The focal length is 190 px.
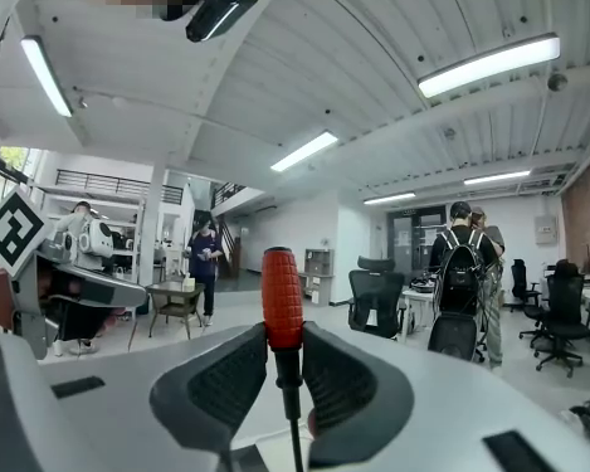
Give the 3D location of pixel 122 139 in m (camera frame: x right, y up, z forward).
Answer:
(-2.730, 1.533, 2.171)

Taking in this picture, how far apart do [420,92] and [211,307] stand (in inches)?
149.90

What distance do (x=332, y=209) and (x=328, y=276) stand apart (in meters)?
1.474

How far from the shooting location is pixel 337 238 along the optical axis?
13.315ft

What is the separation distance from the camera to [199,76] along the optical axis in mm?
1395

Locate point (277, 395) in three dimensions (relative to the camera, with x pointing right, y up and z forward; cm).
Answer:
(-13.1, -127.4, 126.1)

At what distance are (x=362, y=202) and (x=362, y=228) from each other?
0.685 meters

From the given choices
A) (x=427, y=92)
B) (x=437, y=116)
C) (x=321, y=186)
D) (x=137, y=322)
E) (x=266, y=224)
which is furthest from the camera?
(x=266, y=224)

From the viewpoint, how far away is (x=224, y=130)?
2.322m

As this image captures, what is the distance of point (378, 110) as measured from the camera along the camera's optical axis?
1863 millimetres

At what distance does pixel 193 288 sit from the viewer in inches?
82.53

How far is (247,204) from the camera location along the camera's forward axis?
5282 mm

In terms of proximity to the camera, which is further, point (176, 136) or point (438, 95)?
point (176, 136)

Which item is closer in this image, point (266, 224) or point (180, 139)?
point (180, 139)

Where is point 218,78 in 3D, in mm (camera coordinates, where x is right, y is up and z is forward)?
(-674, 1399, 1324)

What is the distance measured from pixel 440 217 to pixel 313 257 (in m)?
3.301

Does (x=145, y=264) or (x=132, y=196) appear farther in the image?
(x=145, y=264)

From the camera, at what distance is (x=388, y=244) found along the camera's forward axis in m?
4.989

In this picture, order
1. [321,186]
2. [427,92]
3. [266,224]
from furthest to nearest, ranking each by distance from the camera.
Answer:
[266,224] > [321,186] > [427,92]

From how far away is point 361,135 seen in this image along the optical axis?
237.3 cm

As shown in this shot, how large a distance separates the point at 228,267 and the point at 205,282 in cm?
266.8

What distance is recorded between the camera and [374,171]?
3453 millimetres

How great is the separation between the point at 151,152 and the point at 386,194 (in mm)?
4729
